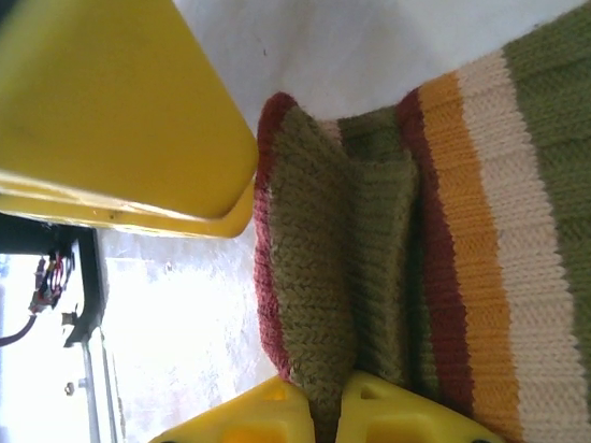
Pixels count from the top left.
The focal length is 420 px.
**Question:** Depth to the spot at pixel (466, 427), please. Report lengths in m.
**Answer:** 0.066 metres.

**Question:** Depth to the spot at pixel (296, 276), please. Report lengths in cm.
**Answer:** It's 8.4 centimetres away.

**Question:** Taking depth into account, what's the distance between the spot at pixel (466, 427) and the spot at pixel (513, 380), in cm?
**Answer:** They're about 1.7 centimetres apart.

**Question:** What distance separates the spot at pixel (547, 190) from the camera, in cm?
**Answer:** Around 7.6 centimetres.

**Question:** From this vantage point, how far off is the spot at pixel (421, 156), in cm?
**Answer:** Somewhere near 9.7 centimetres.

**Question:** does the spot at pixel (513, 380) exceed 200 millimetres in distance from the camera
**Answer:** No.

